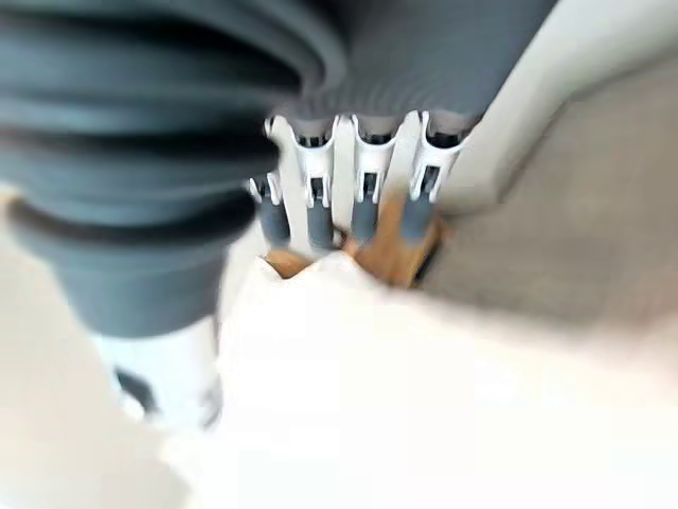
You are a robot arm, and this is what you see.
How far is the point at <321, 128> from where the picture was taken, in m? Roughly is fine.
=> 0.15 meters
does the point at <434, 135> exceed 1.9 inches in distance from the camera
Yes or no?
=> yes
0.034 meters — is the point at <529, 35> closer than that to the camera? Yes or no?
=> no
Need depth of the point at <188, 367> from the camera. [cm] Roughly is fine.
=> 10 centimeters
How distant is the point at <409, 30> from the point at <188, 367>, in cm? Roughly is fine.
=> 10 centimeters
